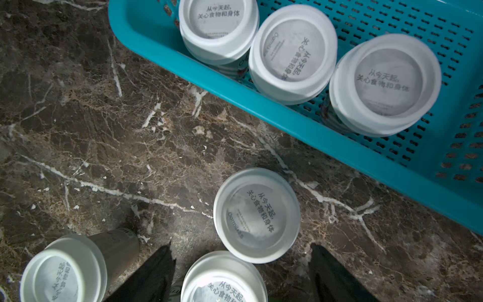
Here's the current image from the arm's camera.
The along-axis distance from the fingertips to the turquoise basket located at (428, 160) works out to 10 centimeters.
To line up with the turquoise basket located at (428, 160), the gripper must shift right.
